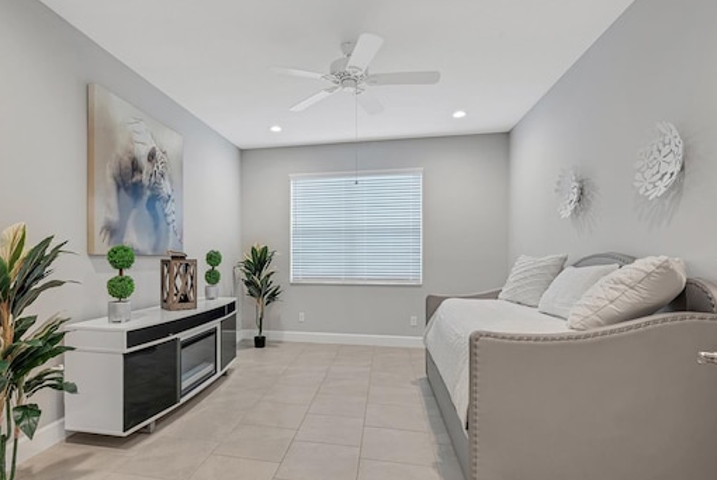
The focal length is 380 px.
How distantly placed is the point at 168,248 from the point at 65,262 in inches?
41.2

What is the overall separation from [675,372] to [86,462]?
2799mm

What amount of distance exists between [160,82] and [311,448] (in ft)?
9.94

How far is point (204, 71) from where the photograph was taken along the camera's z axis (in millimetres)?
2948

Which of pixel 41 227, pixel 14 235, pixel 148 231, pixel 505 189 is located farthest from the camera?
pixel 505 189

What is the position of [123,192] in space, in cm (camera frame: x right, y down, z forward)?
(-176, -35, 269)

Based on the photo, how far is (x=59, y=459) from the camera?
189cm

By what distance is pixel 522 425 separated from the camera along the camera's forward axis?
1641 millimetres

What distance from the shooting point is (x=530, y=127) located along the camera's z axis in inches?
159

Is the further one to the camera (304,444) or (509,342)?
(304,444)

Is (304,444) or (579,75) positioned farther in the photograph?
(579,75)

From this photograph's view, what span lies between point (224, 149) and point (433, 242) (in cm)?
282

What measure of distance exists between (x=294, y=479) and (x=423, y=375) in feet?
6.77

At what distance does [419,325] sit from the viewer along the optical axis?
15.7 feet

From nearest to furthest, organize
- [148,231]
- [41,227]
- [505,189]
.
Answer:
[41,227], [148,231], [505,189]

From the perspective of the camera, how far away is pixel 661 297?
1.72 meters

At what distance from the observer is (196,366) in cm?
282

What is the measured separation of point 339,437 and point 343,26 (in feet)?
8.41

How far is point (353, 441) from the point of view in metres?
2.26

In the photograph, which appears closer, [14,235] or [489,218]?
[14,235]

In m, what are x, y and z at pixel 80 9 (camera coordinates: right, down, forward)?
(-1.65, -1.36, 2.18)

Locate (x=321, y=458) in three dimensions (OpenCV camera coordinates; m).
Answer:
(-0.21, 1.21, 2.04)

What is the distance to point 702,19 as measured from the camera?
1.96 metres
